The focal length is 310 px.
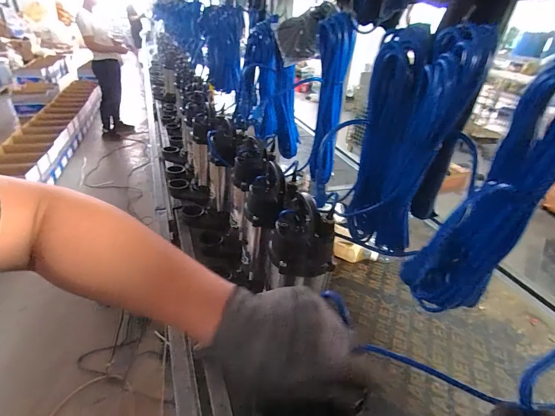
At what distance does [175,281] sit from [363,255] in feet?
2.582

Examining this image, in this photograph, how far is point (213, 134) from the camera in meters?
0.933

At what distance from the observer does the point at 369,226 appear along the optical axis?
0.633 m

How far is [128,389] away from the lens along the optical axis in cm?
136.4

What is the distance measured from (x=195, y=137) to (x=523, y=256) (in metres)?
2.533

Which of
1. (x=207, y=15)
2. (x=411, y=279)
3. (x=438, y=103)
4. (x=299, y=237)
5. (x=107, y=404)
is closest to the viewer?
(x=438, y=103)

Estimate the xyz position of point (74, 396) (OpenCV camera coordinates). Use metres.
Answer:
(-0.868, 0.804, 1.313)

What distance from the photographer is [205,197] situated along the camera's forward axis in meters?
1.120

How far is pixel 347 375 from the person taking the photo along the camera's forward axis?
0.264 metres

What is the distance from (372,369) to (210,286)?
0.549 ft

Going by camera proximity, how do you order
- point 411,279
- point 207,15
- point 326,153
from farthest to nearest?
1. point 207,15
2. point 326,153
3. point 411,279

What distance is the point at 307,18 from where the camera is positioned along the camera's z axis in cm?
69.6

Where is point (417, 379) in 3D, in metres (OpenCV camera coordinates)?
(0.320, 0.390, 0.702)

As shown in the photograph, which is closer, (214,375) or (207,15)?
(214,375)

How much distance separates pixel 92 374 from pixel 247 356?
152.0 centimetres

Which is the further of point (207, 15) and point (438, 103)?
point (207, 15)

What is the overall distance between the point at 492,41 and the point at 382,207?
30.8 centimetres

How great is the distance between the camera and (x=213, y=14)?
1453mm

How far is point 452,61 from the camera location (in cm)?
35.1

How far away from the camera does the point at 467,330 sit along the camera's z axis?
833 millimetres

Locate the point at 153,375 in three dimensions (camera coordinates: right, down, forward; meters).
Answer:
(-0.571, 0.770, 1.414)

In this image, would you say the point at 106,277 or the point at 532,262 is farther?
the point at 532,262

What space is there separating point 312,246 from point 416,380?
1.434 ft
